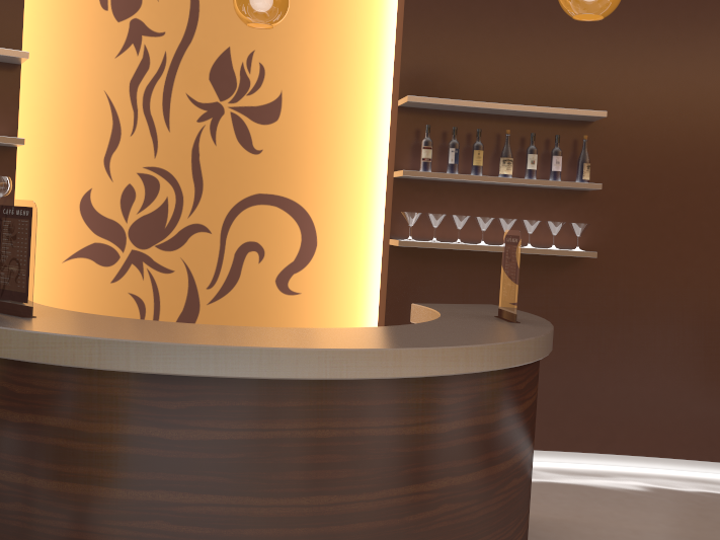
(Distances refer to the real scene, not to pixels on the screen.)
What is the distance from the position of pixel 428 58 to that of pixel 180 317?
2346 millimetres

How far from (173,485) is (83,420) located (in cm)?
36

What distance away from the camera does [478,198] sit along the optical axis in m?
5.70

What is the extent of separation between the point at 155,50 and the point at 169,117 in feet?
1.44

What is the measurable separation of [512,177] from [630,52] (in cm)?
110

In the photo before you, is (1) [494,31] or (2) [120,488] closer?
(2) [120,488]

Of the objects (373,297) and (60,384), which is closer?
(60,384)

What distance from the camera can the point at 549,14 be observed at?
567 centimetres

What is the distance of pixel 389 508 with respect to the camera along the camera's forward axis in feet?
10.1

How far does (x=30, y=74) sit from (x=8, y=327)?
3.16 m

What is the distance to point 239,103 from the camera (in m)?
6.02

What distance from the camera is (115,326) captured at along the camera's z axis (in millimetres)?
3096

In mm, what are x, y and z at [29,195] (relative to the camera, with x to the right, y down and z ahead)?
(-2068, -471, 5650)

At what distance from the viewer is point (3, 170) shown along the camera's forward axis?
4853 millimetres

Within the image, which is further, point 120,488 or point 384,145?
point 384,145

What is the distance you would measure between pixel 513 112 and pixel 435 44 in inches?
25.7

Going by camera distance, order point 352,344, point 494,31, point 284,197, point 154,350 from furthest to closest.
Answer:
point 284,197 → point 494,31 → point 352,344 → point 154,350

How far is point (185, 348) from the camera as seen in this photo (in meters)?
2.80

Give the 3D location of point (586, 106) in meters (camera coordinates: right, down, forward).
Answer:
(1.45, -1.05, 5.71)

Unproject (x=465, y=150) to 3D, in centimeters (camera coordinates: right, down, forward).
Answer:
(67, -76, 567)

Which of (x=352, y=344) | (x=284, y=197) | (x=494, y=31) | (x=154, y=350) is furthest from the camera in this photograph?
(x=284, y=197)

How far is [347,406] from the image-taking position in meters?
2.97

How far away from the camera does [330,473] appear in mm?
2965
